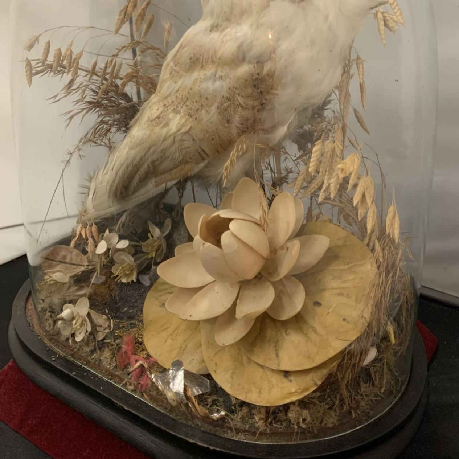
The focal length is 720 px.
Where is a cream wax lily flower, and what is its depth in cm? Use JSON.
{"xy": [242, 262], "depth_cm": 44.2}
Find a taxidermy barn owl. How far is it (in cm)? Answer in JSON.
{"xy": [251, 29], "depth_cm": 48.5}
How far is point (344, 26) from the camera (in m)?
0.487
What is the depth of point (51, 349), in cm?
53.8
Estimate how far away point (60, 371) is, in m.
0.521
